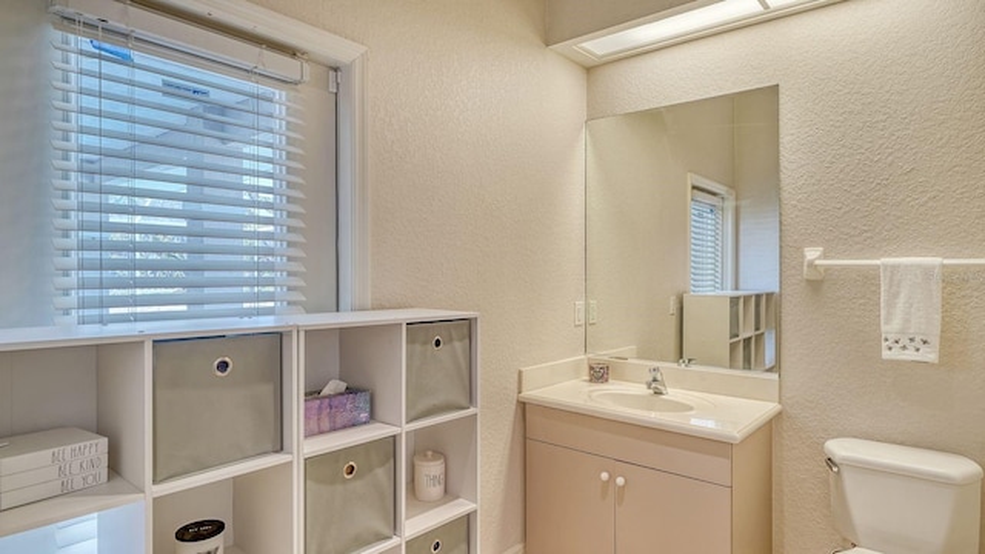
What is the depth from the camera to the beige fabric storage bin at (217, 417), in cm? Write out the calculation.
Edges: (215, 336), (215, 467)
Physical span across the line of sight ≈ 28.6 cm
Span in pixels = 467 − 336 = 131 px
Focal length ≈ 550 px
Distance = focal length × physical span ÷ span in pixels = 550 × 28.6 ÷ 131 = 120.1 cm
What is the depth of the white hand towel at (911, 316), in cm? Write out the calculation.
Edges: (910, 257), (910, 361)
Physical span across the line of sight ≈ 34.5 cm
Span in pixels = 361 − 257 = 104 px
Distance = focal length × physical span ÷ span in pixels = 550 × 34.5 ÷ 104 = 182.5 cm
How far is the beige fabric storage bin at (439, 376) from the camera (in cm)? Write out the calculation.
Edges: (439, 321), (439, 414)
Physical span across the line of sight ≈ 28.2 cm
Span in pixels = 414 − 321 = 93 px
Distance = focal length × physical span ÷ span in pixels = 550 × 28.2 ÷ 93 = 166.8 cm
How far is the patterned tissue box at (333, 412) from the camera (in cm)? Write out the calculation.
Edges: (303, 415), (371, 406)
Physical span across the line of sight ≈ 18.7 cm
Span in pixels = √((371 − 303)² + (415 − 406)²) = 69 px
Distance = focal length × physical span ÷ span in pixels = 550 × 18.7 ÷ 69 = 149.1 cm
